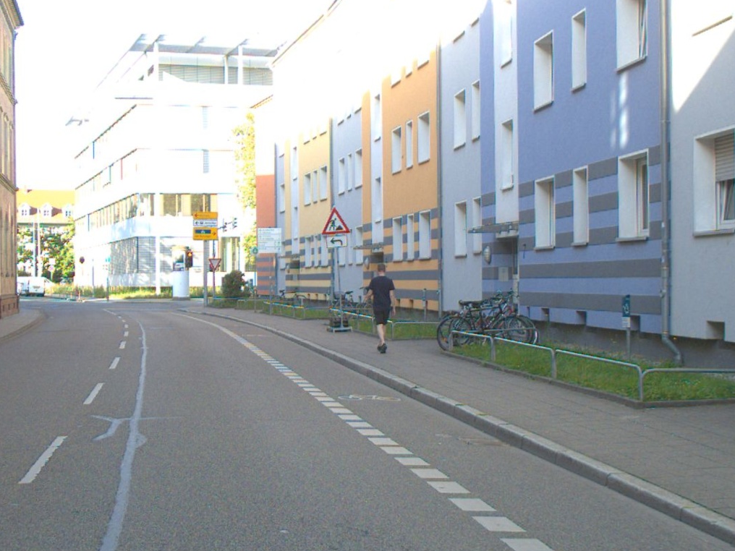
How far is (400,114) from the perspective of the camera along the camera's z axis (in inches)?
1498

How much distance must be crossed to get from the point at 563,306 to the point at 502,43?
7.13 metres

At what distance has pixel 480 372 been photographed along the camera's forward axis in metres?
18.6

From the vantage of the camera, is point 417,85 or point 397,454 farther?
point 417,85

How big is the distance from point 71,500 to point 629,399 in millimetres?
7770

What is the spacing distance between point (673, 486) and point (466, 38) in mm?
22577

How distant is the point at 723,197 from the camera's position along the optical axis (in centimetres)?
1740

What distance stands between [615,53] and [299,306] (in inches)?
1102

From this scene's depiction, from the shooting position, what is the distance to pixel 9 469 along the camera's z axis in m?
9.95

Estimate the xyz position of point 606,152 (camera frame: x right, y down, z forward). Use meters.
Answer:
(4.16, -2.04, 20.90)

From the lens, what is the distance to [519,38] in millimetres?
25944

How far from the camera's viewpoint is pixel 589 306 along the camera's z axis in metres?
21.8

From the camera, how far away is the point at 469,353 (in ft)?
70.1

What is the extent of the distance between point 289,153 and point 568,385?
4299cm

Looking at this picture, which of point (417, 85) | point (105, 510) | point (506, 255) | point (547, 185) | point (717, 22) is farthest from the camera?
point (417, 85)

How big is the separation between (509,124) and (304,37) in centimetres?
2860

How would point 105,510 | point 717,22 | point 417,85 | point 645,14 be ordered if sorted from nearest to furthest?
point 105,510 → point 717,22 → point 645,14 → point 417,85

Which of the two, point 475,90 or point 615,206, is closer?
point 615,206

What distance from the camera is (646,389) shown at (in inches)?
552

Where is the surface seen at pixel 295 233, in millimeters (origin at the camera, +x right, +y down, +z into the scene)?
(-3521, -1938, 57230)

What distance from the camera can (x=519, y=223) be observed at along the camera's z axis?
1030 inches

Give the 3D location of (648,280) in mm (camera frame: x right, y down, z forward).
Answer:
(4471, 68, 19186)
